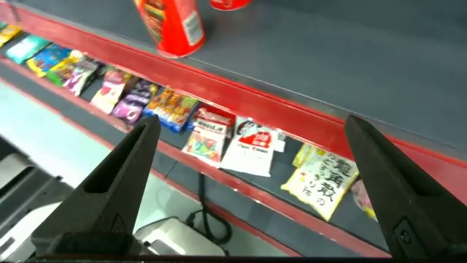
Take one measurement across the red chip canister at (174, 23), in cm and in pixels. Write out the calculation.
Actual size ~ 6.0 cm
Edge pixels: (149, 31), (200, 17)
Size in the image = sqrt((200 - 149)**2 + (31 - 17)**2) = 53 px
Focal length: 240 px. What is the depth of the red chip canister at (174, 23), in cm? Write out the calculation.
Depth = focal length * actual size / size in the image = 240 * 6.0 / 53 = 27.2 cm
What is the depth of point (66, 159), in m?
1.367
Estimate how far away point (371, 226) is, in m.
0.541
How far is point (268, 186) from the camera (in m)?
0.619
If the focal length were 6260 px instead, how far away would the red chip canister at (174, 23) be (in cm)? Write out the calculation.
Depth = focal length * actual size / size in the image = 6260 * 6.0 / 53 = 708.7 cm
